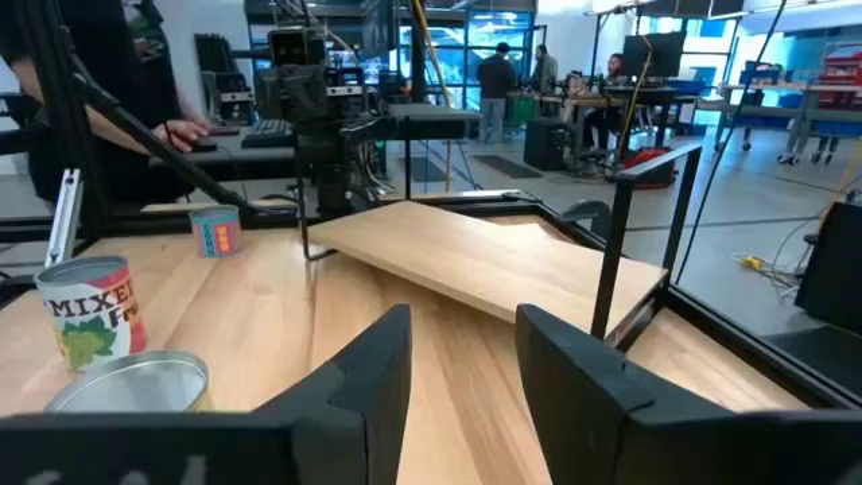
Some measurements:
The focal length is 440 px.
How far would the fingers have to move in a straight line to touch the can near column 85, row 284?
1: 117 in
2: 59 in
3: 30 in
4: 15 in
4: 15 in
